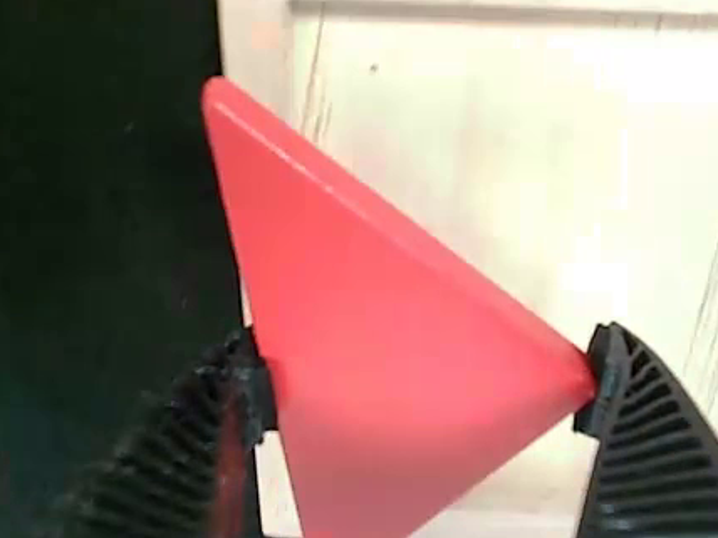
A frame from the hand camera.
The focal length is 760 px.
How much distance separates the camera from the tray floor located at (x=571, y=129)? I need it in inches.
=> I'd say 5 inches.
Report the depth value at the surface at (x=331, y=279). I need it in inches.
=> Roughly 4 inches from the viewpoint.
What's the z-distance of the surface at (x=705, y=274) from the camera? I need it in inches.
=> The surface at (x=705, y=274) sits about 6 inches away.
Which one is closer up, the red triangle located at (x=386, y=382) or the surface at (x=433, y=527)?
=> It looks like the red triangle located at (x=386, y=382) is nearer.
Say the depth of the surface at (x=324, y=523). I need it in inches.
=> Close to 5 inches.
